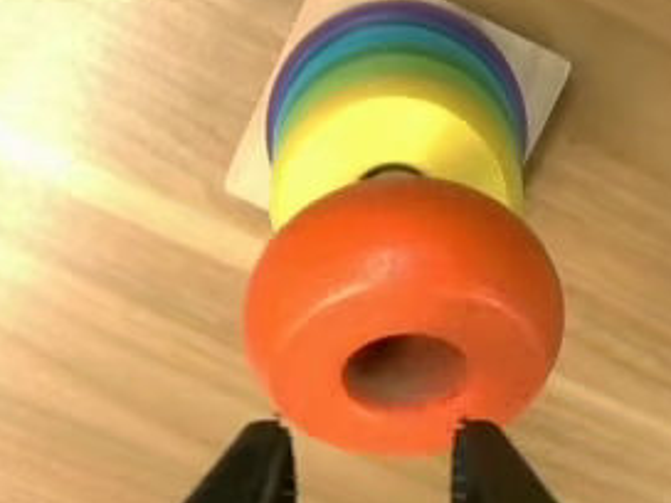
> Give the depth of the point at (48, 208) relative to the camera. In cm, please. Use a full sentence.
From the lens, the point at (48, 208) is about 33.1 cm away.
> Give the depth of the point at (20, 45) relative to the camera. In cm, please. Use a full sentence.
From the lens, the point at (20, 45) is about 31.6 cm away.
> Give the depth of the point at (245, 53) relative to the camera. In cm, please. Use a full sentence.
From the lens, the point at (245, 53) is about 31.3 cm away.
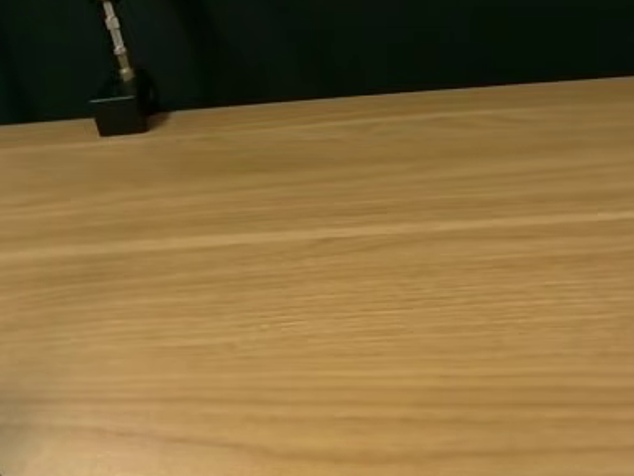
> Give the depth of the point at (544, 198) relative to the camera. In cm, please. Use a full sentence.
From the lens, the point at (544, 198) is about 42.8 cm away.
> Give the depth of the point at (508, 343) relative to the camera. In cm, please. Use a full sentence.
From the lens, the point at (508, 343) is about 31.7 cm away.
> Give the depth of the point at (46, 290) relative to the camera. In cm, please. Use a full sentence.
From the lens, the point at (46, 290) is about 39.9 cm away.
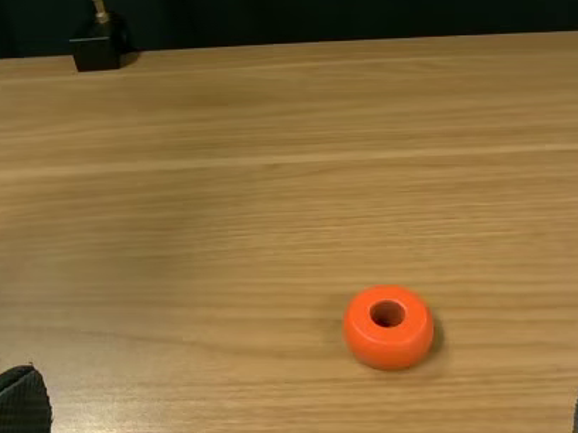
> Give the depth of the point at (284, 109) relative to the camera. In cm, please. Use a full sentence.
From the lens, the point at (284, 109) is about 47.8 cm away.
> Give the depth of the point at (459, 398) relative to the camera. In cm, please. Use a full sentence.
From the lens, the point at (459, 398) is about 25.1 cm away.
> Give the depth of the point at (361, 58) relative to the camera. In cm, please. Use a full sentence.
From the lens, the point at (361, 58) is about 55.3 cm away.
